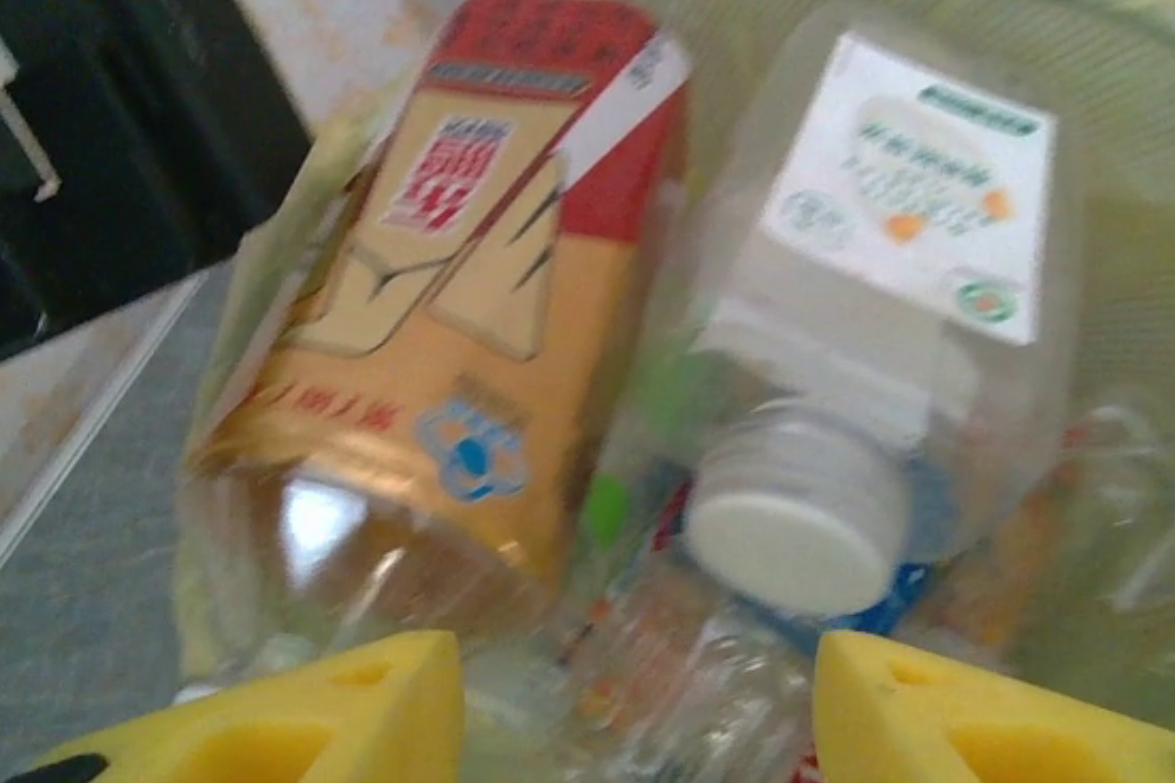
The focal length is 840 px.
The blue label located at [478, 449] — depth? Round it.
0.13 m
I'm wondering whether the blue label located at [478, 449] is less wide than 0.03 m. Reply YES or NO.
YES
